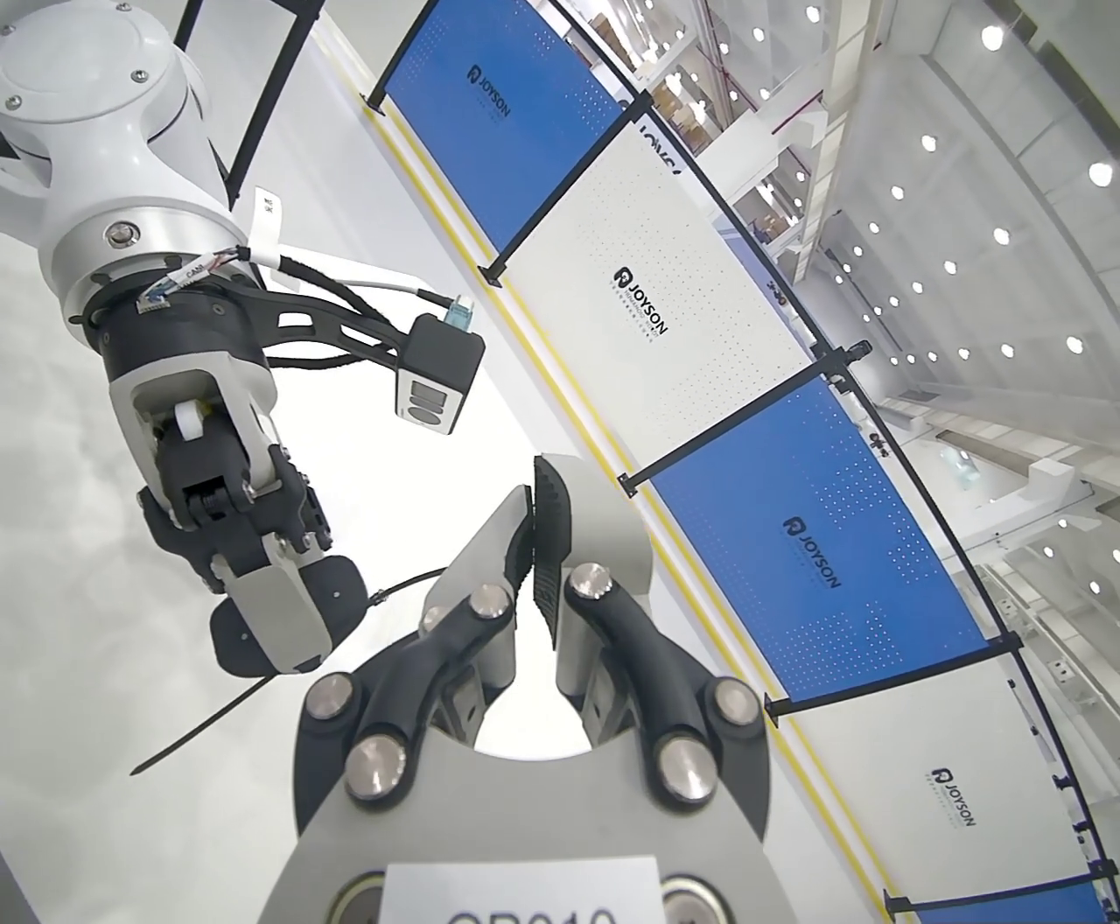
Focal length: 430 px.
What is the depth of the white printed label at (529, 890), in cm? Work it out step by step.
Actual size ≈ 3.2 cm
Opposite edges: (384, 890), (660, 890)
Size in pixels = 660 − 384 = 276 px
Distance from the camera = focal length × actual size ÷ size in pixels = 430 × 3.2 ÷ 276 = 5.0 cm
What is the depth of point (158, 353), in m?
0.147
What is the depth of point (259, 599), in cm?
14.7
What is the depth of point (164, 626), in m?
0.242
